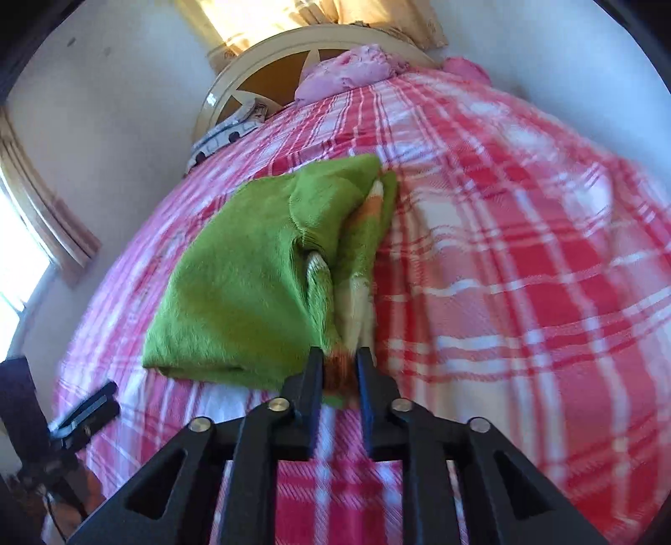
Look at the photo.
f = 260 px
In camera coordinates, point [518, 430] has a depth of 7.9 centimetres.
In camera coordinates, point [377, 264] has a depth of 18.6 centimetres.
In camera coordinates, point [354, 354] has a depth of 11.3 centimetres.
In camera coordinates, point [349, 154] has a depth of 34.1 centimetres.
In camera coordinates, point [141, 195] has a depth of 163.7 centimetres.
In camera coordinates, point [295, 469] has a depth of 11.0 centimetres.
